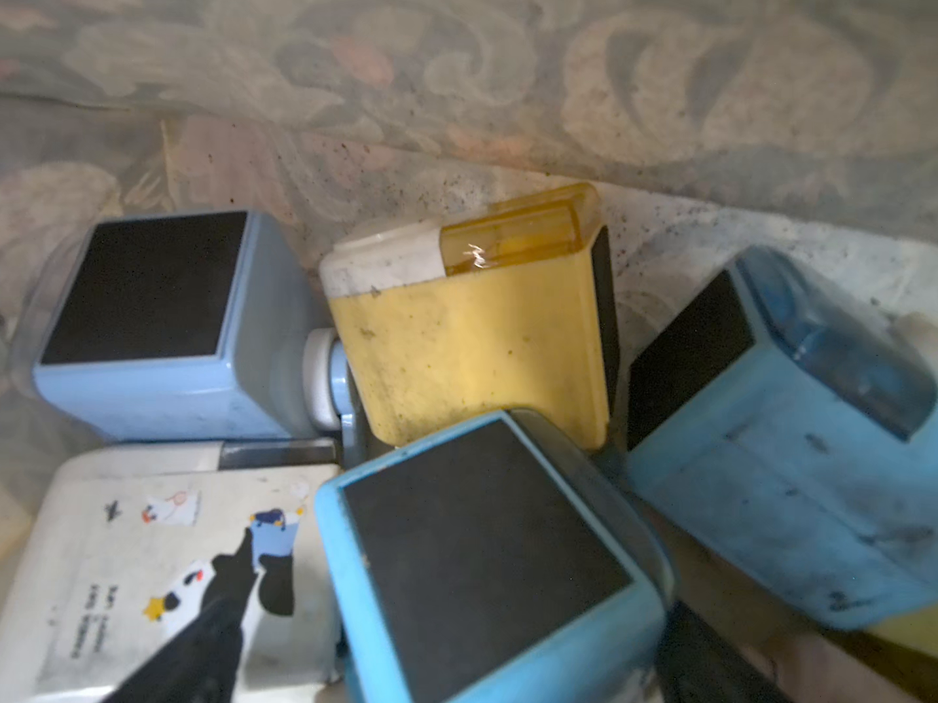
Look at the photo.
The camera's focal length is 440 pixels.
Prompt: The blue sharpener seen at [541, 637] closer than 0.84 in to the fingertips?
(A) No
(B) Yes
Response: (A) No

